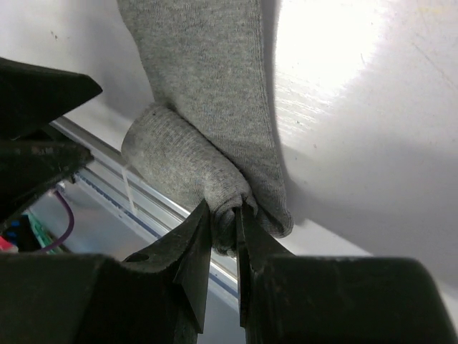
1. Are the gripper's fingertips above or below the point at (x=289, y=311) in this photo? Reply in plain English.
In the photo, the gripper's fingertips are above the point at (x=289, y=311).
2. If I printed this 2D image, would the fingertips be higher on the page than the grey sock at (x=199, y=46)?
No.
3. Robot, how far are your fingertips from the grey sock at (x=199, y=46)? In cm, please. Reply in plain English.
Straight-line range from the fingertips to the grey sock at (x=199, y=46): 7.8 cm.
